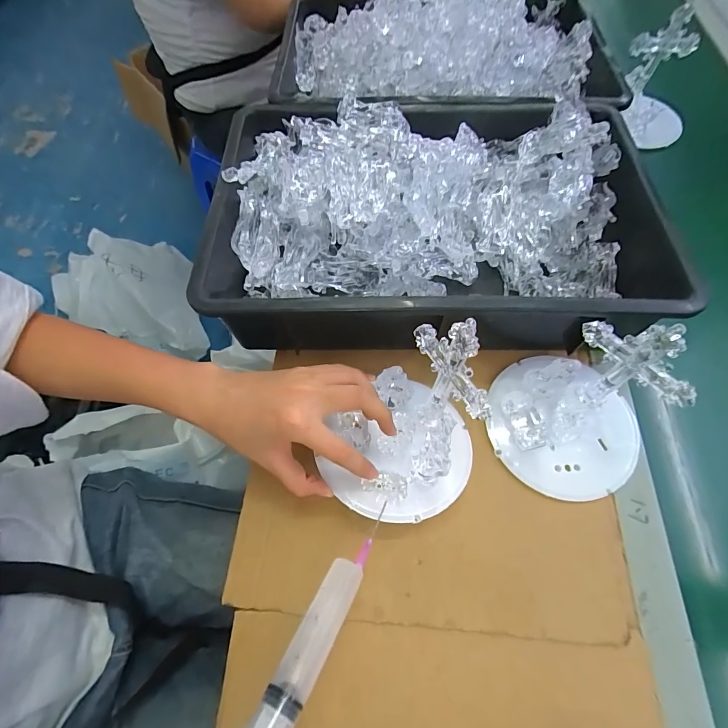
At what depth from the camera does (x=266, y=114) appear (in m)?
0.416

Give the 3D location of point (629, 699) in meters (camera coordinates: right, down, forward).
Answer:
(0.180, 0.228, 0.260)

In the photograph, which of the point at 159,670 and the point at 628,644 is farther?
the point at 159,670

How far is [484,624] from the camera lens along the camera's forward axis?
28.3 cm

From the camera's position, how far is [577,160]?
0.372m

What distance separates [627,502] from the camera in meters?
0.326

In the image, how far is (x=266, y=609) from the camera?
287 millimetres

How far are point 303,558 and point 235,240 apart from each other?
0.287m

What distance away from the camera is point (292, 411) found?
25.0 centimetres

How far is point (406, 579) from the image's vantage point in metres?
0.296

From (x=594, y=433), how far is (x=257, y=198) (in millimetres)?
376

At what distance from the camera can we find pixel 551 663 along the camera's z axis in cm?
27.1

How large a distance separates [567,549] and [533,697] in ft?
0.336

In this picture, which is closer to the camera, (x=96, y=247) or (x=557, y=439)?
(x=557, y=439)

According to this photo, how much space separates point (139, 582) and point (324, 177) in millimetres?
439

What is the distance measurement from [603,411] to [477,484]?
0.439ft

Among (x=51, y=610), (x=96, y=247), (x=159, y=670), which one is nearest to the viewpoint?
(x=51, y=610)

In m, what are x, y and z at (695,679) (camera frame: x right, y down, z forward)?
(0.234, 0.223, 0.271)

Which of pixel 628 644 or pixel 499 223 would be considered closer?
pixel 628 644

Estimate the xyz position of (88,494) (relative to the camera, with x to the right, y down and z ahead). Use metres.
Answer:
(-0.294, 0.139, 0.409)

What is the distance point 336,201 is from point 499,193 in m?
0.166

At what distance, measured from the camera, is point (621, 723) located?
25.6 centimetres

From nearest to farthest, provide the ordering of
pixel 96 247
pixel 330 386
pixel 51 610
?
1. pixel 330 386
2. pixel 51 610
3. pixel 96 247
